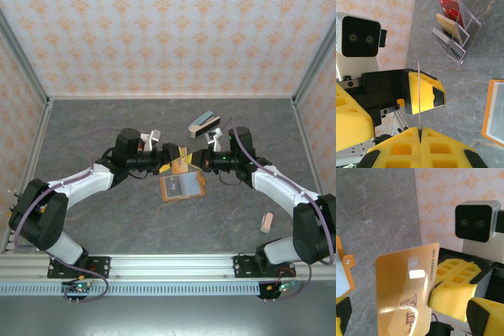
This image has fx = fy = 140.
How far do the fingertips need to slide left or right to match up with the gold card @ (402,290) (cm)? 0.4 left
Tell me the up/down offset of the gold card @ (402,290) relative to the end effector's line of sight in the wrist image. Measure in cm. 1.3 up
